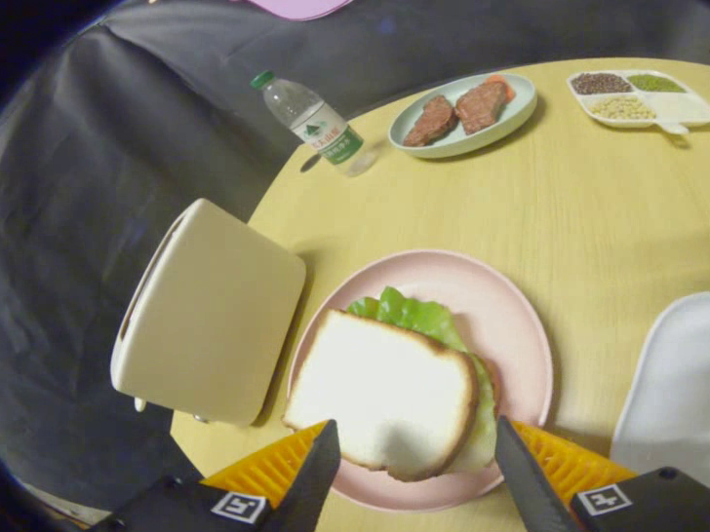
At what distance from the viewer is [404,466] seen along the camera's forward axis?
146 mm

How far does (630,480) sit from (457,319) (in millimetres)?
170

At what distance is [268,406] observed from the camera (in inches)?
12.04

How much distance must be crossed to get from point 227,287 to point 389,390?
19.9 centimetres

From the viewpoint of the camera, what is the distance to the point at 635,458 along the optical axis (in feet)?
0.280

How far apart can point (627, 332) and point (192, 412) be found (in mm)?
375

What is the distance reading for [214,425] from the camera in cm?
36.2

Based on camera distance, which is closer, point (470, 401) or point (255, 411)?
point (470, 401)

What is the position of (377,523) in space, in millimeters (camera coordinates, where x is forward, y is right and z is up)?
(156, 3, -209)

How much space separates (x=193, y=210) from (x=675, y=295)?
39.5cm

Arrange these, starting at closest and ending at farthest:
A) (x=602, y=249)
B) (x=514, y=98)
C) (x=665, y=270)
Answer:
(x=665, y=270) < (x=602, y=249) < (x=514, y=98)

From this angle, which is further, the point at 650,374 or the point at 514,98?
the point at 514,98

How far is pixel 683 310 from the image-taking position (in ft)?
0.357

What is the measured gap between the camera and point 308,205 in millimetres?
511

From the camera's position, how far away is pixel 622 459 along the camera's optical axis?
0.090 m

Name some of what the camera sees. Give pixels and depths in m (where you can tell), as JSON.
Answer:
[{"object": "pink plate", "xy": [515, 327], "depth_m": 0.175}, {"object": "leafy greens", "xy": [413, 316], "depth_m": 0.221}, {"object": "table", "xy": [618, 220], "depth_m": 0.175}, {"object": "water bottle", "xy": [310, 123]}, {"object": "cream toaster", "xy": [214, 313], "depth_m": 0.284}, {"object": "pale green plate", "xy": [457, 133]}]

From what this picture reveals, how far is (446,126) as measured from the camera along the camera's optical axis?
1.175 ft

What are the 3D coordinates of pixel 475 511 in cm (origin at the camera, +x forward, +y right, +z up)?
(12.5, 6.3, -16.8)
